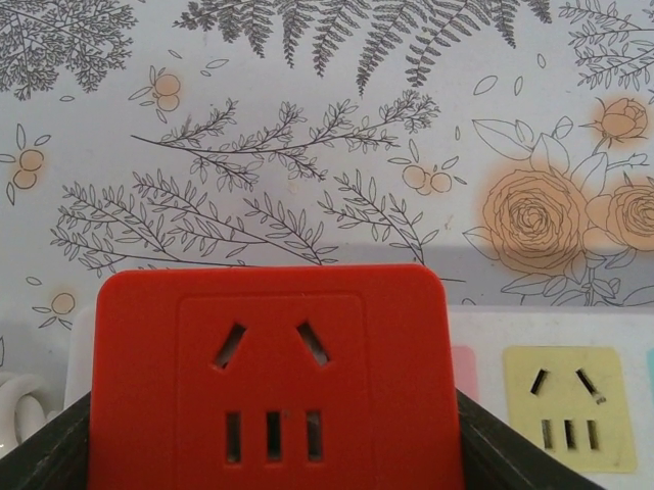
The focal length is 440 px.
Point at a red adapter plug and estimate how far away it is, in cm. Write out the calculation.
Position in the image: (274, 370)
Edge pixels: (93, 377), (453, 377)
Size in pixels = 453 − 93 = 360 px
Physical size ≈ 5.8 cm
Distance = focal length × physical size / size in pixels = 440 × 5.8 / 360 = 7.1 cm
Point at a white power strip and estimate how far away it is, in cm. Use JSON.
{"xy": [632, 331], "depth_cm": 13.1}
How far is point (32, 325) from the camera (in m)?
0.161
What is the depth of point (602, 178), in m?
0.170
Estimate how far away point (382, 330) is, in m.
0.072
